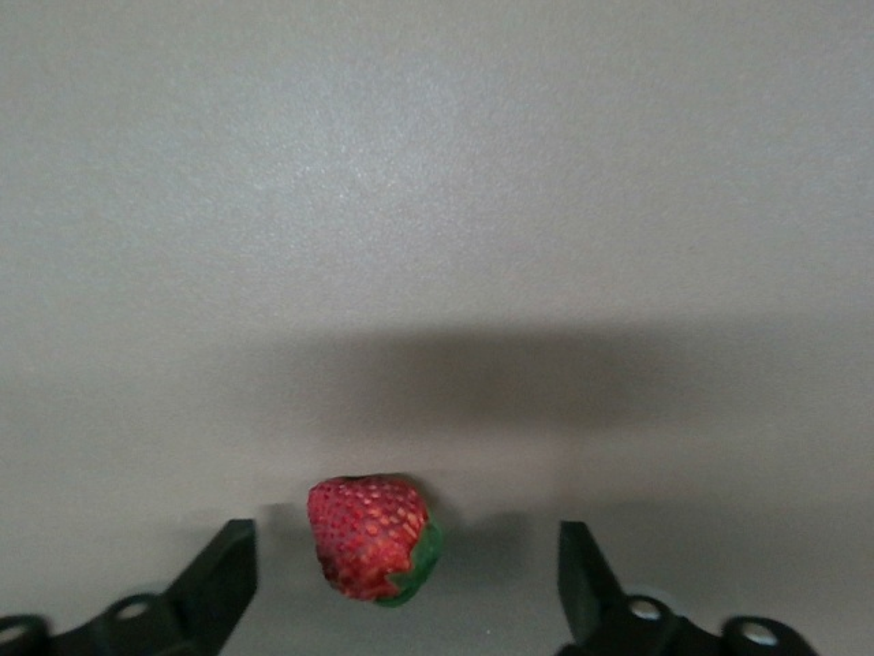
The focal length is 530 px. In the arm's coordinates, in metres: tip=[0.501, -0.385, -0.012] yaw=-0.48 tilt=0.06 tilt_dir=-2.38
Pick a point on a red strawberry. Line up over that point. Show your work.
Red strawberry: pixel (377, 539)
Going straight down, the gripper lands at: (408, 534)
Error right in the image ≈ -0.006 m
Error up in the image ≈ 0.013 m
Image right, in the arm's axes = (cos(yaw), sin(yaw)) = (cos(-0.48), sin(-0.48)) = (0.887, -0.462)
Image up, in the arm's axes = (-sin(yaw), cos(yaw)) = (0.462, 0.887)
Move = error right × image right + error up × image up = -0.006 × (0.887, -0.462) + 0.013 × (0.462, 0.887) = (0.001, 0.014) m
New position = tip + move = (0.501, -0.385) + (0.001, 0.014) = (0.502, -0.371) m
Length of the move = √(0.001² + 0.014²) = 0.014 m
Lined up before moving (within 0.02 m)? 0.014 < 0.02, so yes
